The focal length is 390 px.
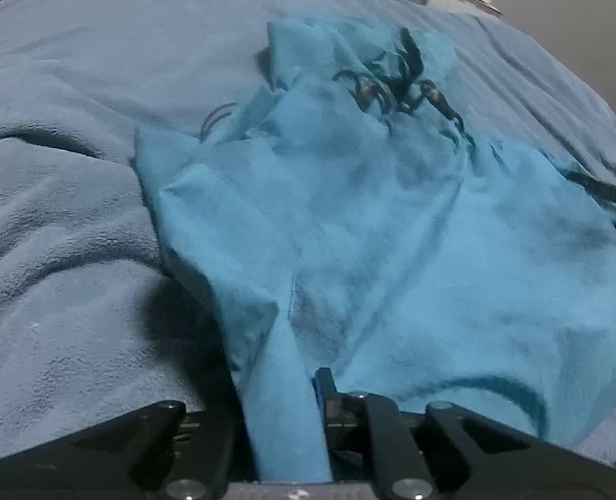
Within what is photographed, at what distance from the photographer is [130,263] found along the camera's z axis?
203mm

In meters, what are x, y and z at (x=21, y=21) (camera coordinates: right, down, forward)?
(-0.502, -0.429, 0.451)

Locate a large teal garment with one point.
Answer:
(392, 230)

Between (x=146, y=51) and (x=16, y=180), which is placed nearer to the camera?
(x=16, y=180)

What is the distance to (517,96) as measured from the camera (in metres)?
0.650

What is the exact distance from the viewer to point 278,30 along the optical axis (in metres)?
0.407

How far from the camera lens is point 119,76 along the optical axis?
1.194 feet

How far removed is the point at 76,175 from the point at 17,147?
6.0 centimetres

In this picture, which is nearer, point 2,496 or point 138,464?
point 2,496

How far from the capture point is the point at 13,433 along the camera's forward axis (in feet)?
0.408

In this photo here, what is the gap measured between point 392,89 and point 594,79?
8.147ft

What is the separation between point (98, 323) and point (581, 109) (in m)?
0.969

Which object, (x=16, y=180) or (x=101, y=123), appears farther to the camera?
(x=101, y=123)

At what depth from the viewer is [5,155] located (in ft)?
0.649

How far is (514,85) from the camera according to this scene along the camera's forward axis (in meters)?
0.676

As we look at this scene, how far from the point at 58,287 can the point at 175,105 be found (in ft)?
0.779

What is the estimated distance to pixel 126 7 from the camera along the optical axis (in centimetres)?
51.3

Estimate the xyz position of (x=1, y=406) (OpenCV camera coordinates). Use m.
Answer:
(-0.150, 0.072, 0.131)

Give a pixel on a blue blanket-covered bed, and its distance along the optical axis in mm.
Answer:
(31, 251), 178 mm
